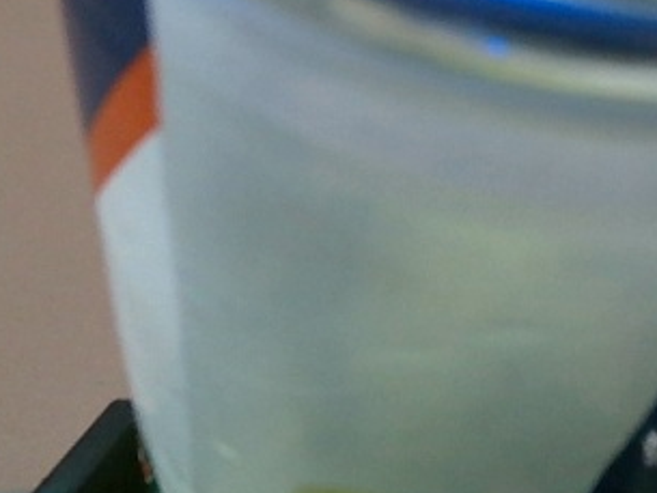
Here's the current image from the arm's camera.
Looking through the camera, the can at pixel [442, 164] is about 7.0 cm away.
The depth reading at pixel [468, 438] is 8.7 cm.
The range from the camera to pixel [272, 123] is 7.3 cm.
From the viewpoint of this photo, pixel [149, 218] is 8.8 cm away.
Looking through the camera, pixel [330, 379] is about 8.5 cm away.
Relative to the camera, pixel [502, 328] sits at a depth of 7.6 cm.
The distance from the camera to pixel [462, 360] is 7.8 cm.
